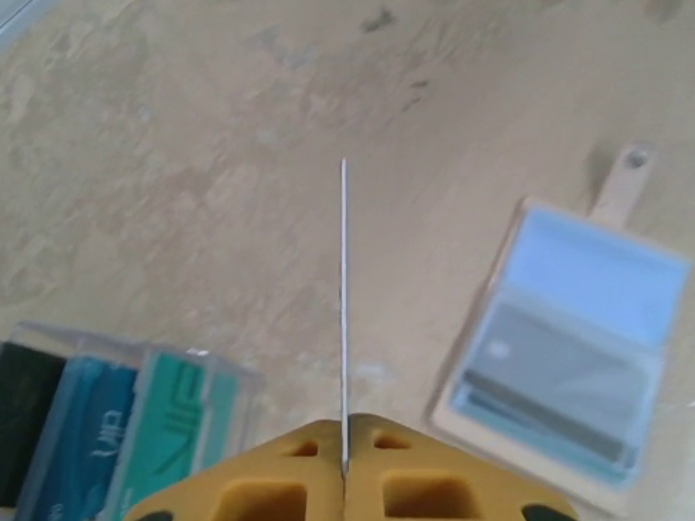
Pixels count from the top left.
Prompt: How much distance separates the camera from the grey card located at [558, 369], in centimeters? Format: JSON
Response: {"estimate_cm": 31.1}

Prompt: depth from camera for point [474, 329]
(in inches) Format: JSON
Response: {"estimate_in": 12.9}

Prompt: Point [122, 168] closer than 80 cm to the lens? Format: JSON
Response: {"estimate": true}

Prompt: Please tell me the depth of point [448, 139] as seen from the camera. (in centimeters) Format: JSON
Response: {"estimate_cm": 38.9}

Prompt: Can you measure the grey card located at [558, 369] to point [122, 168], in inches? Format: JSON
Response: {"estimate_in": 12.4}

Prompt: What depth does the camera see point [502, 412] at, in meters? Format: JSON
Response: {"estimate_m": 0.303}

